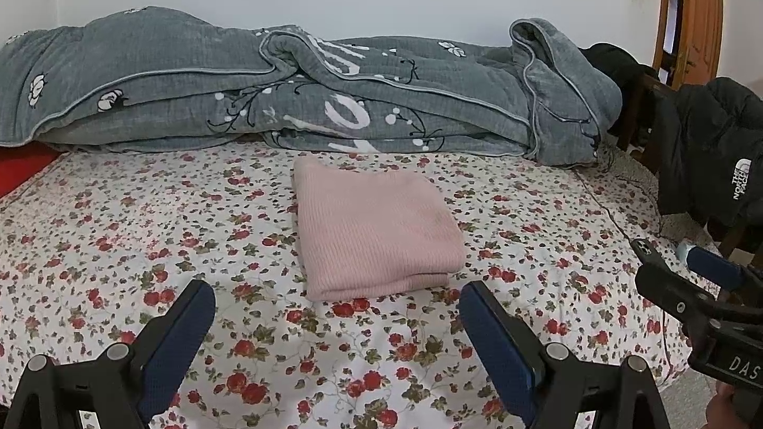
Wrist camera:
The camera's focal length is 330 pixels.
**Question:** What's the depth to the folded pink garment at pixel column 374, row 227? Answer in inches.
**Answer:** 14.7 in from the camera.

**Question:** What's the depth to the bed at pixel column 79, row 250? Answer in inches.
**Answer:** 14.6 in from the camera.

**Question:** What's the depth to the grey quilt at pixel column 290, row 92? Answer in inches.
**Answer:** 24.5 in from the camera.

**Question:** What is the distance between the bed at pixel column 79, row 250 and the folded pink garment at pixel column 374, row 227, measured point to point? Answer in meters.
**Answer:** Just about 0.435 m.

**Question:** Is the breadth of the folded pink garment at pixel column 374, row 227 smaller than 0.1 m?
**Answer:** no

